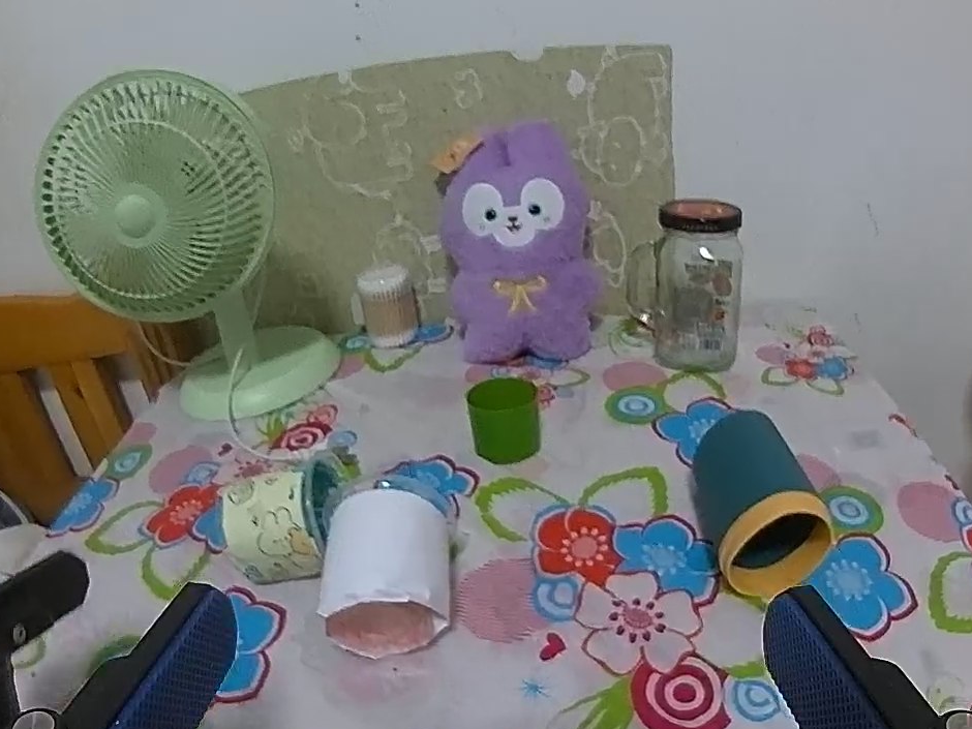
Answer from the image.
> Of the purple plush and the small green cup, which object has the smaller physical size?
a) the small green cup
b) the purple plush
a
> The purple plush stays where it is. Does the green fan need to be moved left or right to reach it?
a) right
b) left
a
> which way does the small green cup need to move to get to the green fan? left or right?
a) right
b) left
b
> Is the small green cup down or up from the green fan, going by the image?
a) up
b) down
b
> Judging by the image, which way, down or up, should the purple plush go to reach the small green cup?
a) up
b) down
b
